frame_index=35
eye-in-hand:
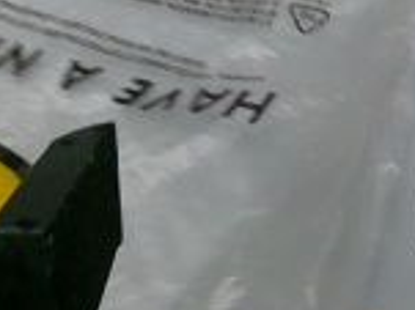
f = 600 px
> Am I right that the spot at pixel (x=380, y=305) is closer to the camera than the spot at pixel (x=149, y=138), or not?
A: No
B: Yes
B
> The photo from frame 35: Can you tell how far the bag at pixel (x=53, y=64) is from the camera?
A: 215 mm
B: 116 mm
A
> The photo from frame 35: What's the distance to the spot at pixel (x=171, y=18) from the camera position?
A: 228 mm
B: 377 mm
A
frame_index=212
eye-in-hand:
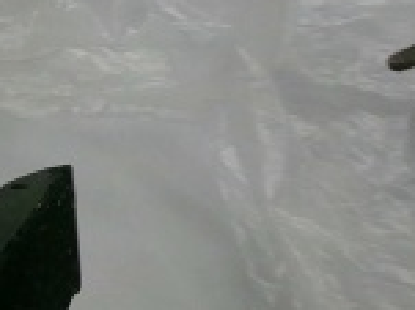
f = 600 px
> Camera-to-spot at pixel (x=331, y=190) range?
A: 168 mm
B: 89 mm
A
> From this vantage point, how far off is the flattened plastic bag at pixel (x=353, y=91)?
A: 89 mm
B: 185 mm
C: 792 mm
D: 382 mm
B
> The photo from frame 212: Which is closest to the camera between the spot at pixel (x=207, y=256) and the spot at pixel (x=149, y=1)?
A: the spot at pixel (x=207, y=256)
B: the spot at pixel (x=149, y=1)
A
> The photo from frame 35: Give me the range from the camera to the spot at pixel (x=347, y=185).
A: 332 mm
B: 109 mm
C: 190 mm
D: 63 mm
C
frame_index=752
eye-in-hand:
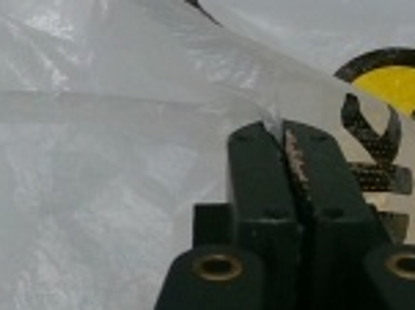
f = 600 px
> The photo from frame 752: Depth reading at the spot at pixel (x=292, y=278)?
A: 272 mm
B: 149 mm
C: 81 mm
C
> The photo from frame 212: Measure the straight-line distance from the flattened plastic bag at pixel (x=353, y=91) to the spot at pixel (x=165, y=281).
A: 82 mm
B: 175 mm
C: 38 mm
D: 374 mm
A
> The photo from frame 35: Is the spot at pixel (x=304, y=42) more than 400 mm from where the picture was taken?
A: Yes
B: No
B
